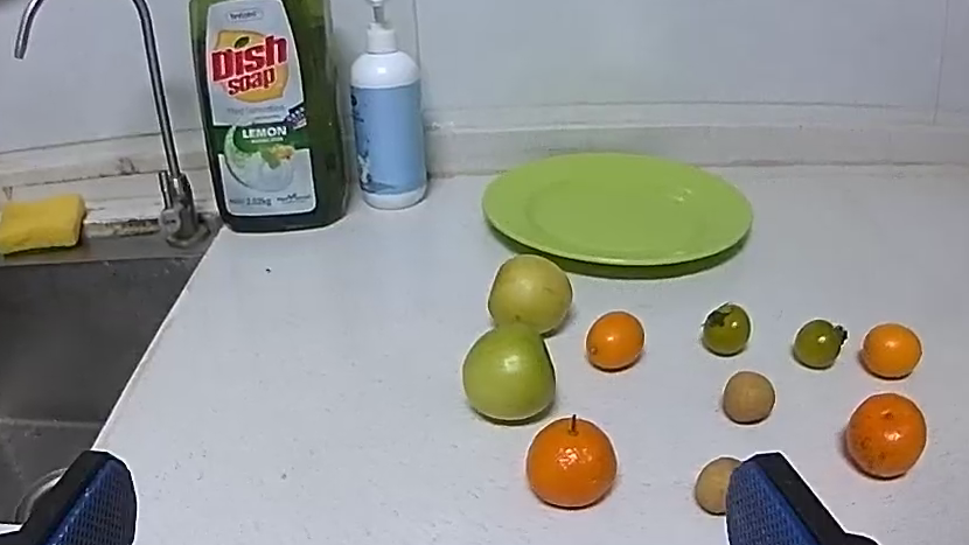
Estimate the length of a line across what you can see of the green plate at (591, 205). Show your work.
True size ~ 21.9 cm
Edges: (484, 200), (750, 219)
Size in pixels = sqrt((750 - 484)**2 + (219 - 200)**2) = 267 px
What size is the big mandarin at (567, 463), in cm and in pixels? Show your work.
True size ~ 4.0 cm
Edges: (527, 469), (616, 456)
Size in pixels = sqrt((616 - 527)**2 + (469 - 456)**2) = 90 px
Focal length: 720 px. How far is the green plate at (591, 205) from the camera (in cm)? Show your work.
Distance = focal length * true size / size in pixels = 720 * 21.9 / 267 = 59.1 cm
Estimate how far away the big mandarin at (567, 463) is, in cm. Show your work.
Distance = focal length * true size / size in pixels = 720 * 4.0 / 90 = 32.0 cm
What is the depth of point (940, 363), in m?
0.369
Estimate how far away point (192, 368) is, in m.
0.426
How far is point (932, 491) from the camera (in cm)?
28.0
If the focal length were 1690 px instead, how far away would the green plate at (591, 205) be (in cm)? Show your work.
Distance = focal length * true size / size in pixels = 1690 * 21.9 / 267 = 138.6 cm
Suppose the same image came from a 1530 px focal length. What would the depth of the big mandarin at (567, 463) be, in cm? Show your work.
Distance = focal length * true size / size in pixels = 1530 * 4.0 / 90 = 68.0 cm
